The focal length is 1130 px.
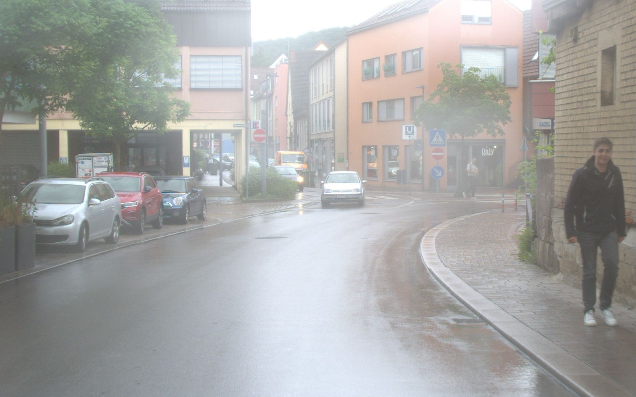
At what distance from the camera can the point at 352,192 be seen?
46.1m

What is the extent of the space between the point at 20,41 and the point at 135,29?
6.87 feet

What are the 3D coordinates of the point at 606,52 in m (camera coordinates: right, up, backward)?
(3.45, 1.68, -13.49)

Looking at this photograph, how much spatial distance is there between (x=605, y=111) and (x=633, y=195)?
2.82 m

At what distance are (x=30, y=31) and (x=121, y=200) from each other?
867 cm

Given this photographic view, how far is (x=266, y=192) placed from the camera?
50.0 metres

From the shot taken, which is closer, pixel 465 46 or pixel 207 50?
pixel 207 50

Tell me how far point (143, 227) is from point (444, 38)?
3993 centimetres

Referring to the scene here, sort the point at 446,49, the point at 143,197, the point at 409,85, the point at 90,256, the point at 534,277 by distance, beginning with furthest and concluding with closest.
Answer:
1. the point at 409,85
2. the point at 446,49
3. the point at 143,197
4. the point at 90,256
5. the point at 534,277

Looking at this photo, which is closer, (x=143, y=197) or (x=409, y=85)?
(x=143, y=197)

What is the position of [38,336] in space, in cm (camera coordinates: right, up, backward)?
(-270, -137, -1104)

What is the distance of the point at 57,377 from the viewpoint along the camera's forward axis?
28.8ft

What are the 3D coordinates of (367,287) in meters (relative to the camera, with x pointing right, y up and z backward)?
(0.71, -1.27, -15.56)

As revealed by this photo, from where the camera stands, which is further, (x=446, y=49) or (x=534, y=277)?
(x=446, y=49)

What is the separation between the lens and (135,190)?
29053 millimetres

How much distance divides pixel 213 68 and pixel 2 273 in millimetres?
34877

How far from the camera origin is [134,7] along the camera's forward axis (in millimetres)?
18156

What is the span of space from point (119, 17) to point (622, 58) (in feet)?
26.5

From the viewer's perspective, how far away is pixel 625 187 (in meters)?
10.8

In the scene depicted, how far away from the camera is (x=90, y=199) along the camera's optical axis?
23.4m

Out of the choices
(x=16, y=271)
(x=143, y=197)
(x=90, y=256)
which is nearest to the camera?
(x=16, y=271)

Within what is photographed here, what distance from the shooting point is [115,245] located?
2514 centimetres

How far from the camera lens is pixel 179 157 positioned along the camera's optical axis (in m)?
59.4
